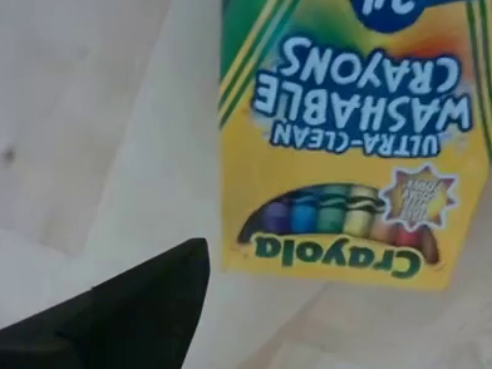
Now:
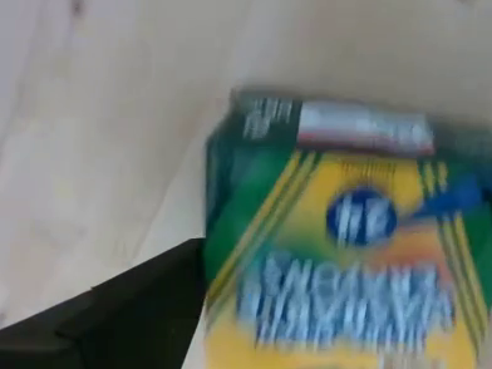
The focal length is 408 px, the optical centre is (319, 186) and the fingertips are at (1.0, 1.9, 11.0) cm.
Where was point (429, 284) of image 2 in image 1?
[450, 84]
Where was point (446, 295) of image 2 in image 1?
[466, 97]
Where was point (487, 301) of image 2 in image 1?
out of view
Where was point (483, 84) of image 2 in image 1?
out of view
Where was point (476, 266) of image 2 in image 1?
out of view
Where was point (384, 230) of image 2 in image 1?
[411, 14]
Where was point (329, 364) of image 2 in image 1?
[341, 178]
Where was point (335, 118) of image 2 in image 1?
out of view
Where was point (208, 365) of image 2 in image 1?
[222, 171]
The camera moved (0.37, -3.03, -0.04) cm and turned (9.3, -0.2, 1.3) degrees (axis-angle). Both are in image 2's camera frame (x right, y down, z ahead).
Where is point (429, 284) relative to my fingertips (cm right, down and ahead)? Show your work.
Same point in image 1: (450, 84)
Lens distortion: small
With the camera's turn undone = (450, 84) rotated by (-9.3, 0.2, -1.3) degrees = (446, 149)
Parallax in y = 149 - 284 = -135 px
Pixels from centre = 149 - 186 = -37 px
Depth = (focal length · move down - pixels from centre · move ahead) / parallax = (408 · (-3.03) - (-37) · (-0.04)) / (-135) = (-1236.24 - 1.48) / (-135) = -1237.72 / (-135) = 9.2 cm
Right of the camera = (x - centre x) · depth / focal length = (429 - 319) · 9.2 / 408 = 2.5 cm
Down from the camera = (y - centre y) · depth / focal length = (284 - 186) · 9.2 / 408 = 2.2 cm
From the fingertips = (right, down, depth) - fingertips = (2.5, 2.2, 9.2) - (1.0, 1.9, 11.0) = (1.5, 0.3, -1.8) cm
Between the fingers? yes
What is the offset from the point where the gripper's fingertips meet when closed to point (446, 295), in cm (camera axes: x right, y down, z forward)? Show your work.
Same point in image 1: (466, 97)
Lens distortion: small
With the camera's turn undone = (466, 97) rotated by (-9.3, 0.2, -1.3) degrees = (463, 161)
Parallax in y = 161 - 295 = -134 px
Pixels from centre = 161 - 186 = -25 px
Depth = (focal length · move down - pixels from centre · move ahead) / parallax = (408 · (-3.03) - (-25) · (-0.04)) / (-134) = (-1236.24 - 1) / (-134) = -1237.24 / (-134) = 9.2 cm
Right of the camera = (x - centre x) · depth / focal length = (446 - 319) · 9.2 / 408 = 2.9 cm
Down from the camera = (y - centre y) · depth / focal length = (295 - 186) · 9.2 / 408 = 2.5 cm
From the fingertips = (right, down, depth) - fingertips = (2.9, 2.5, 9.2) - (1.0, 1.9, 11.0) = (1.9, 0.6, -1.8) cm
Between the fingers? yes
